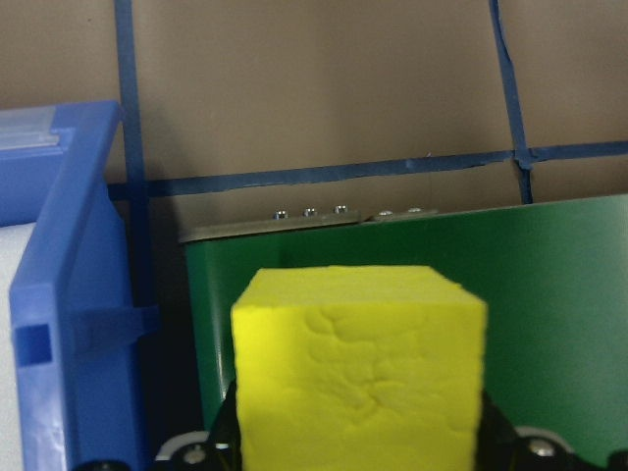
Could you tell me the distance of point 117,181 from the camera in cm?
26.4

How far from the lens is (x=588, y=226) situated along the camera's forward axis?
0.220m

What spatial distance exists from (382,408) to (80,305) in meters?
0.112

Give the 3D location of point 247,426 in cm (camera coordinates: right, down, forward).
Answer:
(-1.9, 5.1, 12.2)

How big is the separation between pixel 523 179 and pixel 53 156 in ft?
0.880

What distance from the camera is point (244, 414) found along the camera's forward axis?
0.398 feet

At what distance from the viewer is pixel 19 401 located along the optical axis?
11.6 centimetres

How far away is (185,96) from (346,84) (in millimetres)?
100

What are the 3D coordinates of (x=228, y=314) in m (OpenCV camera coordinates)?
(-0.038, 0.033, 0.193)

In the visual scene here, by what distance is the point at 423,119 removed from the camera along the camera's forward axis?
293 millimetres

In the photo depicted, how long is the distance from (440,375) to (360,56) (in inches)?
9.07

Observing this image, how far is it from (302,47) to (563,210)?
18.0 cm

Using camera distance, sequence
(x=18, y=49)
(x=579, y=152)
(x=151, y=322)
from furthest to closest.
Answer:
(x=579, y=152) > (x=18, y=49) > (x=151, y=322)

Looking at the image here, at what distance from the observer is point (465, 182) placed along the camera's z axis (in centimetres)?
29.1

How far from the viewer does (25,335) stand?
0.389ft

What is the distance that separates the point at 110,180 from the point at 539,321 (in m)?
0.241

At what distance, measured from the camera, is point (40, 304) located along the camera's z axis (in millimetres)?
120

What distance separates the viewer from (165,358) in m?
0.255

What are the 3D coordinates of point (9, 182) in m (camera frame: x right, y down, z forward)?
(-0.137, -0.024, 0.201)

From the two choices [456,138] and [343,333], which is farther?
[456,138]

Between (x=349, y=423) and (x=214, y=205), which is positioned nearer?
(x=349, y=423)

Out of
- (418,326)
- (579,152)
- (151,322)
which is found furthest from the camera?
(579,152)

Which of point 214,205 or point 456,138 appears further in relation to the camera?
point 456,138
